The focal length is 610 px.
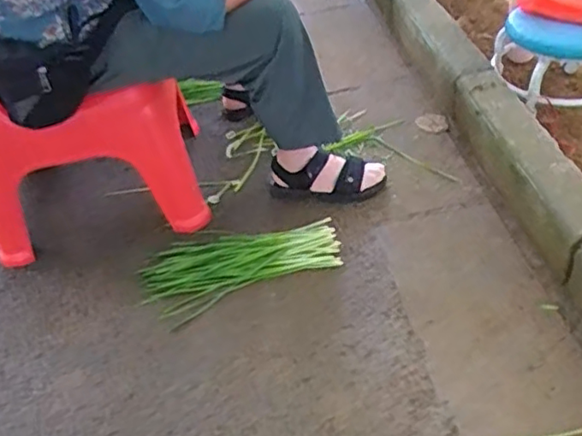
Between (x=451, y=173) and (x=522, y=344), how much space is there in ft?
1.36

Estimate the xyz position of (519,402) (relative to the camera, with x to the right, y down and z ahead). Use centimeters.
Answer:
(32.1, 25.9, 87.1)

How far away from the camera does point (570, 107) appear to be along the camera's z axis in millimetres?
1273

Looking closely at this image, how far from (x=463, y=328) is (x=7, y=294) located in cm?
81.9

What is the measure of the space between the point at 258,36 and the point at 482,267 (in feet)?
1.78

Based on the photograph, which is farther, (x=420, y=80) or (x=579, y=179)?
(x=420, y=80)

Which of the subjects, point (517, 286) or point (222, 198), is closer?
point (517, 286)

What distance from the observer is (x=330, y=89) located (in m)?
1.43

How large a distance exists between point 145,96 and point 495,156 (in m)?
0.63

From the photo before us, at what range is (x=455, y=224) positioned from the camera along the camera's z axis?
114.3cm

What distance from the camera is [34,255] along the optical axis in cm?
125.3

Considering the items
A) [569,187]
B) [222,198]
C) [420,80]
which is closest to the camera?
[569,187]

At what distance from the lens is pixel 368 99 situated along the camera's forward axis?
1.44 meters

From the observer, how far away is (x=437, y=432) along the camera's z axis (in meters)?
0.86

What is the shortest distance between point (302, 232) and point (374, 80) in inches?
21.87

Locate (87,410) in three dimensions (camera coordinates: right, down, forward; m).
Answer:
(-0.310, 0.293, 0.964)

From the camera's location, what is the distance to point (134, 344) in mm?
1043

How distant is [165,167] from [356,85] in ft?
1.83

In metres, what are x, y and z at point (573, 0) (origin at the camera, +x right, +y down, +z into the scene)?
(0.588, -0.452, 1.233)

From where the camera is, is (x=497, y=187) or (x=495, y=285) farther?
(x=497, y=187)

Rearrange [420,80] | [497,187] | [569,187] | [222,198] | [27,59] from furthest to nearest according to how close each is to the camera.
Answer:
[420,80], [222,198], [497,187], [569,187], [27,59]

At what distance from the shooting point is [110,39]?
0.90 meters

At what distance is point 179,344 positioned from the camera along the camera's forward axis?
1.03m
